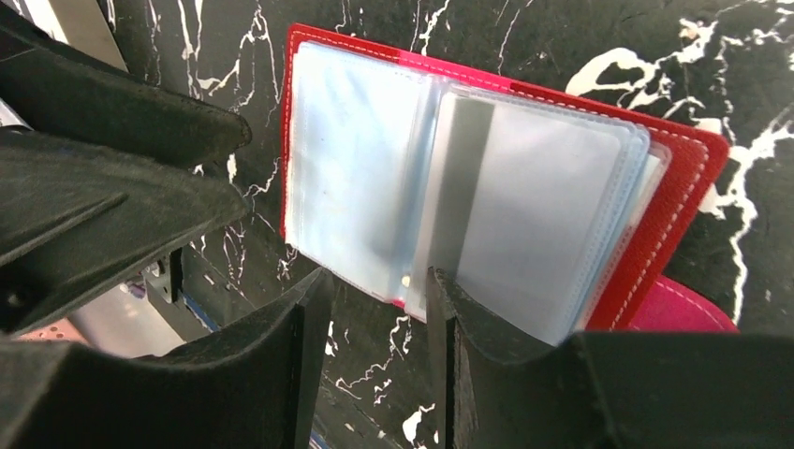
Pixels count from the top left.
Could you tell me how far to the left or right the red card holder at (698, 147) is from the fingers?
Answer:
Right by 8.3 centimetres.
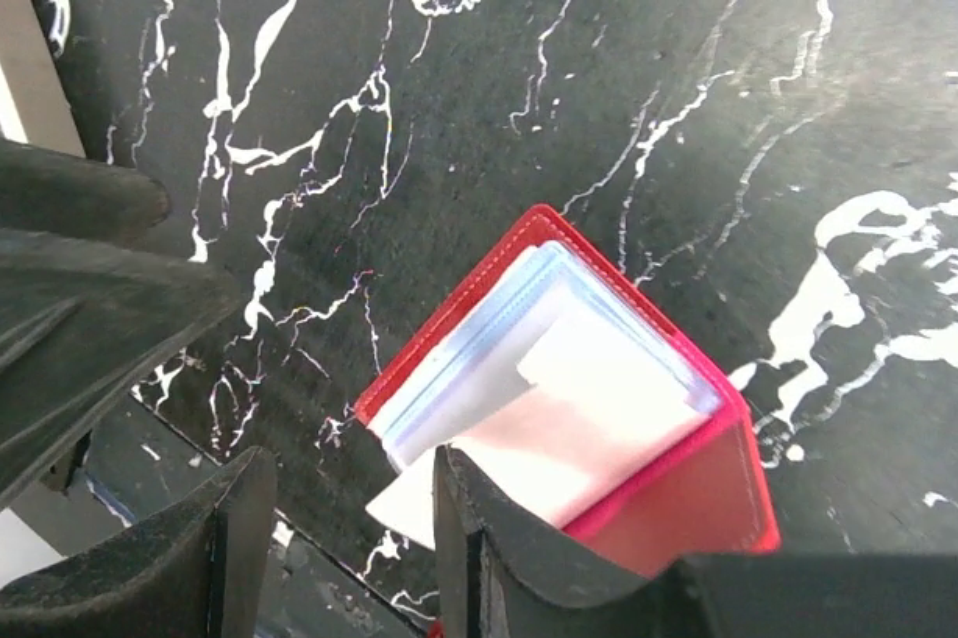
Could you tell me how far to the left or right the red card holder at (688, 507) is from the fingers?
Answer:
Right by 8.7 centimetres.
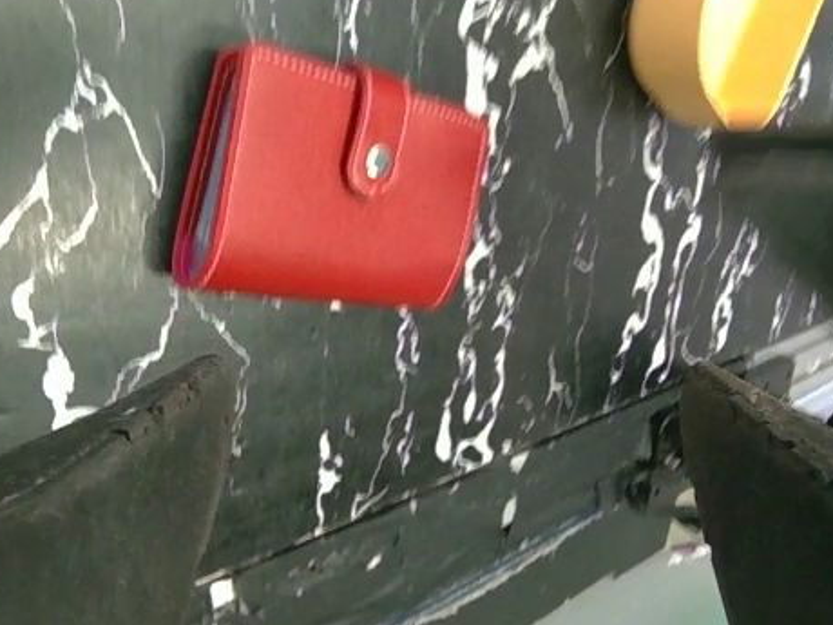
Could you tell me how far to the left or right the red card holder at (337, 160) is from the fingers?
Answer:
Left by 3.8 centimetres.
